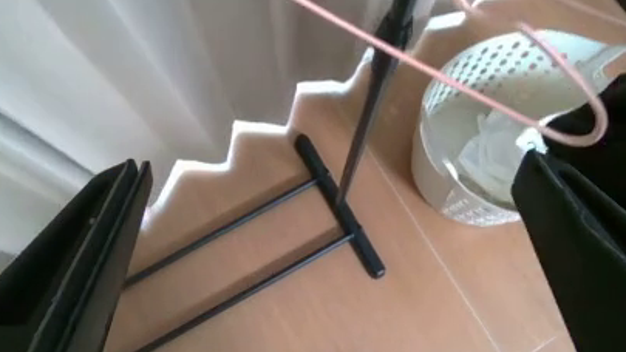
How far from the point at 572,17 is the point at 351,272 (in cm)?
90.7

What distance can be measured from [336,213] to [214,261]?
31.6cm

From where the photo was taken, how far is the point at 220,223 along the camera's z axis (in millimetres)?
1229

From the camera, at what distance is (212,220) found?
1.232 metres

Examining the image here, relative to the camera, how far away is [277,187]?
1.260 m

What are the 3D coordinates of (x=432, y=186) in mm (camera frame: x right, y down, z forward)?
(254, 23, 1100)

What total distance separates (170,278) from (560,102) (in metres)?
0.972

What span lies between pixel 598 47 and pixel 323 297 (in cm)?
76.2

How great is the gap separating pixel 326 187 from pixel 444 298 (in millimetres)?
380

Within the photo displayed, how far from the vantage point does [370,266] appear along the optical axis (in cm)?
118.5

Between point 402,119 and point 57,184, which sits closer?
point 57,184

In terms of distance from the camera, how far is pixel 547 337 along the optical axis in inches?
45.32

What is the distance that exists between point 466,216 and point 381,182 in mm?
221

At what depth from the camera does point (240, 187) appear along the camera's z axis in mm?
1259

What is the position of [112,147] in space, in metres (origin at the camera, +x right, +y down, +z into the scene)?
(-0.356, -0.050, 0.882)

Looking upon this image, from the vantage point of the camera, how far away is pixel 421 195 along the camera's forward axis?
1257mm

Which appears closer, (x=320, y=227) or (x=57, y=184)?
(x=57, y=184)

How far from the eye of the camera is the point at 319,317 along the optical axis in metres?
1.166

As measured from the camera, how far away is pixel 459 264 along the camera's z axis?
1.204 metres

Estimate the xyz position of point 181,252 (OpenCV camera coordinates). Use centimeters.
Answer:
(-31.4, 18.3, 118.6)
